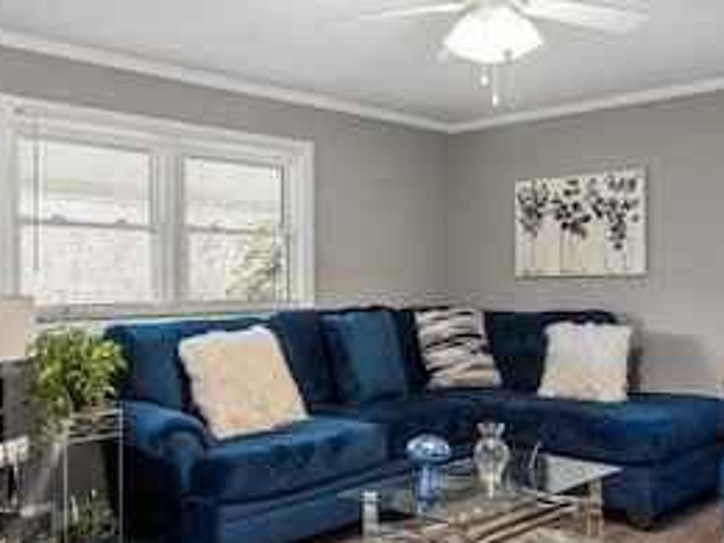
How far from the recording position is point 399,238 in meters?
5.93

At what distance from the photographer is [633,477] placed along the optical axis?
424 centimetres

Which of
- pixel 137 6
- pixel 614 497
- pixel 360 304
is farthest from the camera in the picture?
pixel 360 304

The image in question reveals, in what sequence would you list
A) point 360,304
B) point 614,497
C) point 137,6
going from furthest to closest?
point 360,304, point 614,497, point 137,6

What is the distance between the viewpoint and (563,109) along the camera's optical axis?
5621 mm

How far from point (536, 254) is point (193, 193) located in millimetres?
2353

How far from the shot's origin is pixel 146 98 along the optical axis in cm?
445

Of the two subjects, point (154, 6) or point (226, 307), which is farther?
point (226, 307)

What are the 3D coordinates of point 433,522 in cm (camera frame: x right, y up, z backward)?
(25, -90, -309)

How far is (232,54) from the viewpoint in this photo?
14.1ft

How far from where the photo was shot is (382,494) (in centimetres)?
342

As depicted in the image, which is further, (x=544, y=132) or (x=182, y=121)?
(x=544, y=132)

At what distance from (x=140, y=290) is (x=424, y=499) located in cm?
202

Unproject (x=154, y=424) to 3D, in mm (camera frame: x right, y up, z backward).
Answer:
(-896, -658, -3618)

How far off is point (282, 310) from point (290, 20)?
1.93 metres

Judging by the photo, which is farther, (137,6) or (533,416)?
(533,416)

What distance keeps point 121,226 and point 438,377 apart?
213cm

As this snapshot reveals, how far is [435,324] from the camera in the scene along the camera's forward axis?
5.47 m

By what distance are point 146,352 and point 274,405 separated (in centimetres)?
67

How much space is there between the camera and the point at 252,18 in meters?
3.70

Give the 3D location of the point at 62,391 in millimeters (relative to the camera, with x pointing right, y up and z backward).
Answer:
(-1266, -505, -3532)

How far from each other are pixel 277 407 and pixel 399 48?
184 cm

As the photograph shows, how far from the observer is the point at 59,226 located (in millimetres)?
4147
